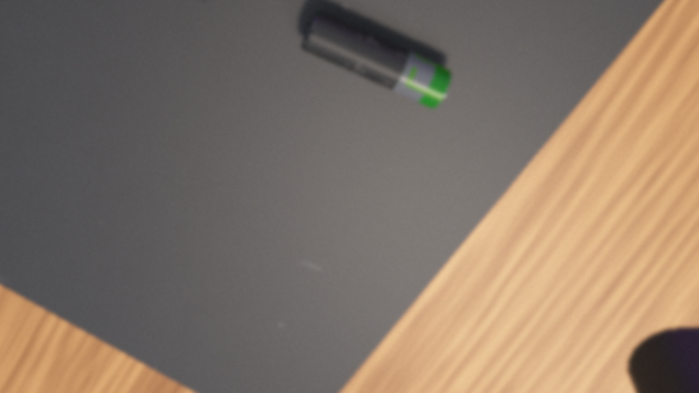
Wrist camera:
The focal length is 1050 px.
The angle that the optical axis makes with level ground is 65 degrees.
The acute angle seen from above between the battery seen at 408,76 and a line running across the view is 26 degrees.
